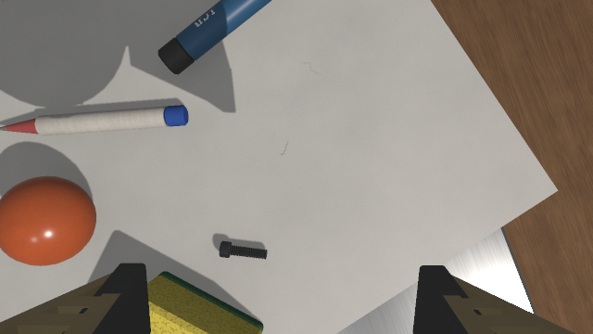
Q: Measure how much further back the spot at column 557, row 58 is relative to the ball seen at column 45, row 221. (in millimetres)
A: around 621 millimeters
Q: Note to self: check how much farther the bolt seen at column 240, row 250 is from the camera than the spot at column 162, row 329. (in millimetres)
A: around 28 millimeters
Q: Could you estimate how far the pen seen at column 103, row 121 is from the camera, in millimetres?
A: around 189 millimeters
Q: Where along the depth axis is the spot at column 547, row 275, counting from the camera, in millimetres?
A: around 805 millimeters
Q: Camera-to-spot at column 311, row 97 range, in millimetres?
A: around 194 millimeters
Q: In this picture, how far from the camera is the spot at column 318, row 65, in millimetres?
A: around 193 millimeters
Q: Based on this photo, what's the distance between the ball seen at column 45, row 221 and the spot at column 162, row 329, in millimetres?
A: around 65 millimeters
